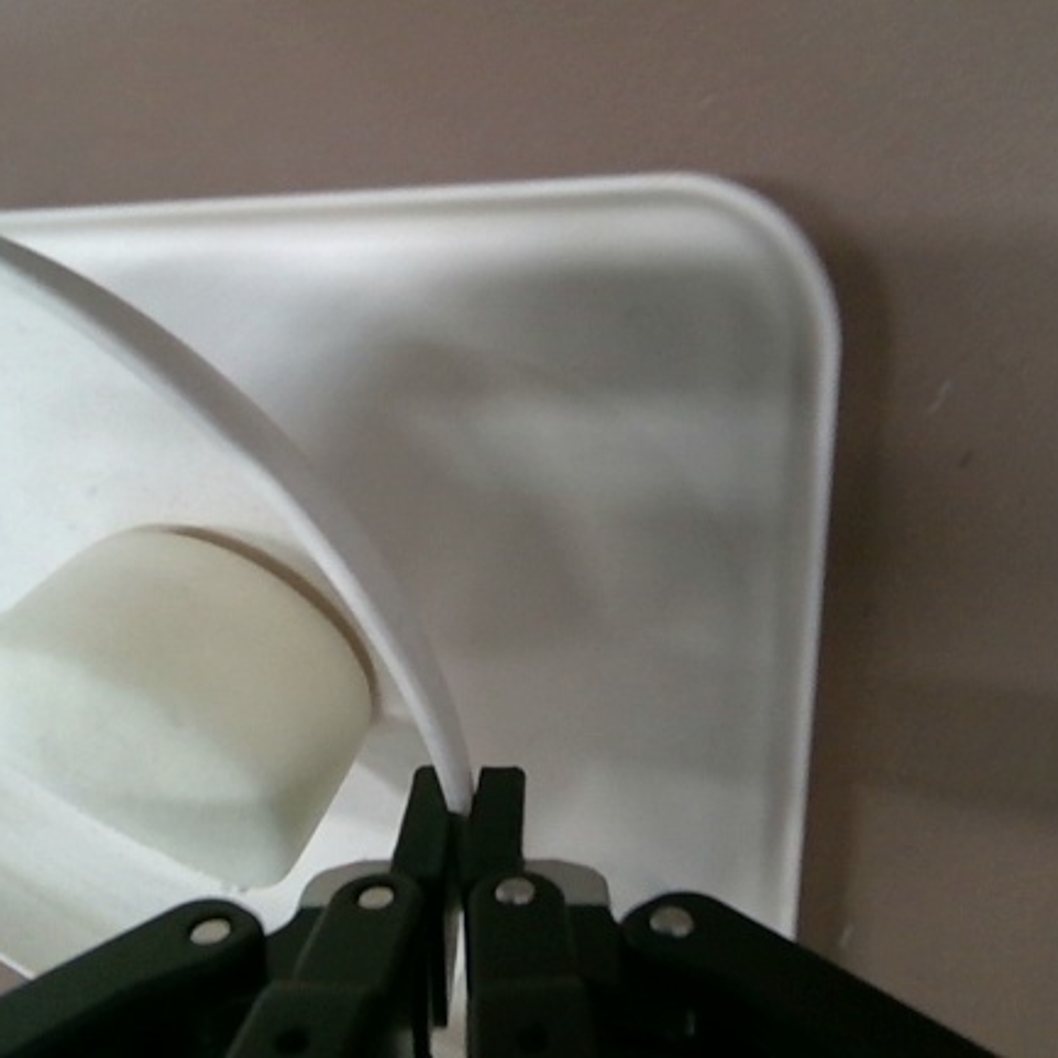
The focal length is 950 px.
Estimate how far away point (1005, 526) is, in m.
0.18
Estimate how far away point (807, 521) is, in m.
0.19
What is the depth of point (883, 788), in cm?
19.6
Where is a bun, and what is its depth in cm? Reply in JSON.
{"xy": [160, 670], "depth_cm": 15.5}
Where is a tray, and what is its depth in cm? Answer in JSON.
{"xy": [648, 497], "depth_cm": 20.7}
